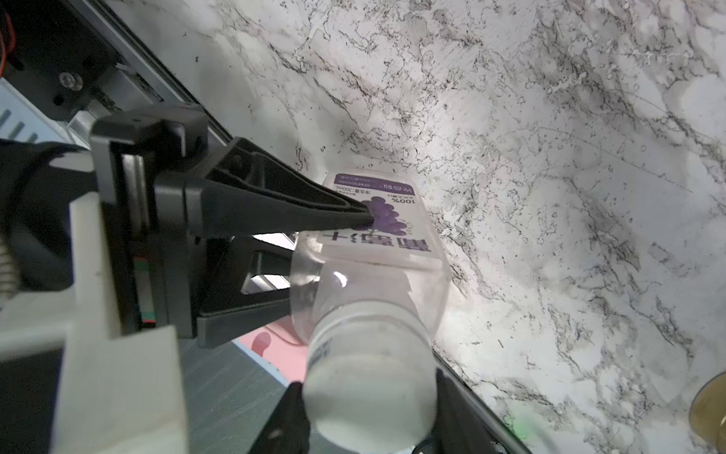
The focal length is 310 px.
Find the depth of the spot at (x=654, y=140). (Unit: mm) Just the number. 277
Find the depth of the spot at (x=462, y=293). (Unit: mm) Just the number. 305
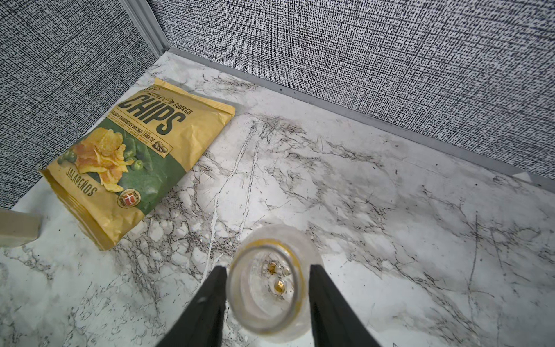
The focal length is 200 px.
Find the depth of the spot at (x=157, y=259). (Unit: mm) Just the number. 302
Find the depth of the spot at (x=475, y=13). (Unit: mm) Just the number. 232
